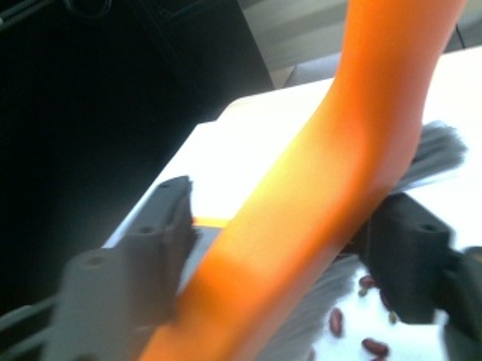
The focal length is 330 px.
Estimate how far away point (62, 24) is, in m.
1.135
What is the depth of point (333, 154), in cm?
8.0
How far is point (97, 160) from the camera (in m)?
1.196
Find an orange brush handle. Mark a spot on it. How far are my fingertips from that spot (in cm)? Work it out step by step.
Where the fingertips would meet: pixel (267, 198), depth ≈ 11.2 cm
Orange brush handle: pixel (341, 166), depth ≈ 8.0 cm
Ahead = object depth - fingertip depth = 8.0 - 11.2 = -3.2 cm
Right of the fingertips ≈ 1.5 cm
Down from the fingertips ≈ -1.0 cm
Distance = sqrt(ahead^2 + right^2 + down^2) = sqrt((-3.2)^2 + 1.5^2 + (-1.0)^2) = 3.7 cm
